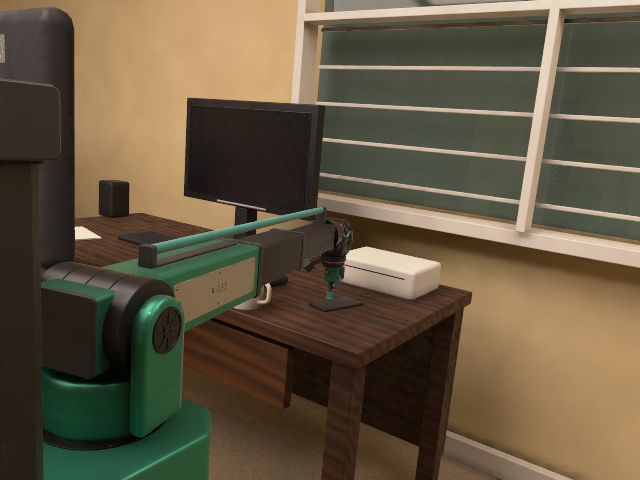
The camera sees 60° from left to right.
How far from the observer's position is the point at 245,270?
2.983ft

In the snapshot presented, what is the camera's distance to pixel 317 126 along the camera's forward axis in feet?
5.863

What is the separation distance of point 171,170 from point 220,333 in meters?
1.780

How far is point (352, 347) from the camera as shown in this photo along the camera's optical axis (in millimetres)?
1217

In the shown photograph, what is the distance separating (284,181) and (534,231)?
855 mm

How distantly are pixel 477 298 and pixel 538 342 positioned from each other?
26.4cm

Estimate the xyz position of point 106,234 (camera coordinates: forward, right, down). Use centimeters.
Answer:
(212.4, -82.0, -2.1)

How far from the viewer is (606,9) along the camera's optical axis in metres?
1.614

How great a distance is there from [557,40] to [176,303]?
154.1cm

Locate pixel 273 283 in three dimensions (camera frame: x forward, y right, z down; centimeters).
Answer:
(159.8, -13.4, 12.6)

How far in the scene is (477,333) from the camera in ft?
6.983

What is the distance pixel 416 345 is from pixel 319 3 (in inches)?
55.65

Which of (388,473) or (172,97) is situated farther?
(172,97)

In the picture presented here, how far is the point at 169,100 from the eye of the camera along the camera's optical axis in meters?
2.975

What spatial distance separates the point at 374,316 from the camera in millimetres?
1436

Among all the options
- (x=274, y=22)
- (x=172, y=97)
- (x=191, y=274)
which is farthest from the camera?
(x=172, y=97)

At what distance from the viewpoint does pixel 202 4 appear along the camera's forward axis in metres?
2.758

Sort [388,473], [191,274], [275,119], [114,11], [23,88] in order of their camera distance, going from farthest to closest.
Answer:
[114,11] > [388,473] > [275,119] > [191,274] > [23,88]

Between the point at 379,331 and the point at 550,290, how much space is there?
91.9 cm

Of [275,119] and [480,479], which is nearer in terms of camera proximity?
[275,119]

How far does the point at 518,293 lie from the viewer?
6.632ft

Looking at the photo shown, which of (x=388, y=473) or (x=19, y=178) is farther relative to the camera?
(x=388, y=473)

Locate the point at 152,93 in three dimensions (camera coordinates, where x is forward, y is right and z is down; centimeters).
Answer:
(304.7, -92.3, -80.7)
